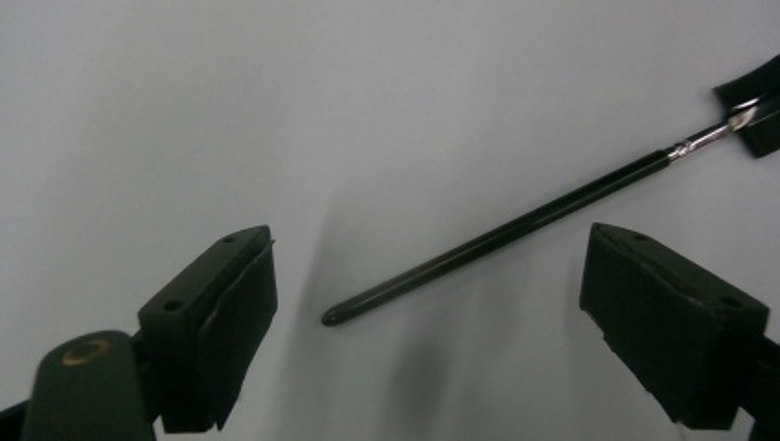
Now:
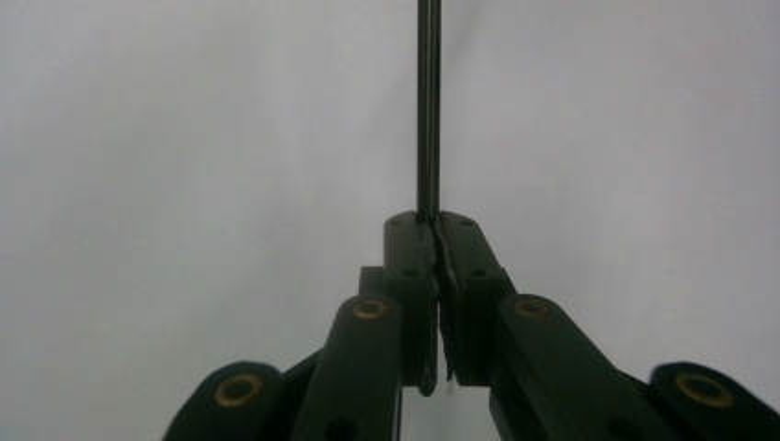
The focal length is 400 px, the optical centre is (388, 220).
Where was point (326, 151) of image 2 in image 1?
[345, 111]
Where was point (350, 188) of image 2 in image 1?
[382, 150]
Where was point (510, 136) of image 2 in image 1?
[576, 38]
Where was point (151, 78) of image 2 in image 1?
[135, 68]
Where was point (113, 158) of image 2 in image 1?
[120, 171]
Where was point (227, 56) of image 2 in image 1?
[209, 19]
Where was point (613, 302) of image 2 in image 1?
[744, 233]
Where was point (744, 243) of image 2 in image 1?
out of view
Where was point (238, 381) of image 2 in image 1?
on the gripper
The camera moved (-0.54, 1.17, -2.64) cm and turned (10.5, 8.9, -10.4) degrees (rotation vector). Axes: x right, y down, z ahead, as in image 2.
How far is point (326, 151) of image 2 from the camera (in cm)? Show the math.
In image 1: (345, 111)
Lens distortion: small
With the camera's turn undone = (345, 111) rotated by (-10.5, -8.9, 10.4) degrees = (297, 173)
Disparity in x = 297 - 326 = -29 px
Pixels from centre = 297 - 388 = -91 px
Depth = (focal length · move right - pixels from centre · move ahead) / disparity = (400 · (-0.54) - (-91) · (-2.64)) / (-29) = (-216 - 240.24) / (-29) = -456.24 / (-29) = 15.7 cm
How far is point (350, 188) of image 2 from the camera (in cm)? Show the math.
In image 1: (382, 150)
Lens distortion: small
With the camera's turn undone = (382, 150) rotated by (-10.5, -8.9, 10.4) degrees = (326, 218)
Disparity in y = 218 - 188 = 30 px
Pixels from centre = 218 - 220 = -2 px
Depth = (focal length · move down - pixels from centre · move ahead) / disparity = (400 · 1.17 - (-2) · (-2.64)) / 30 = (468 - 5.28) / 30 = 462.72 / 30 = 15.4 cm
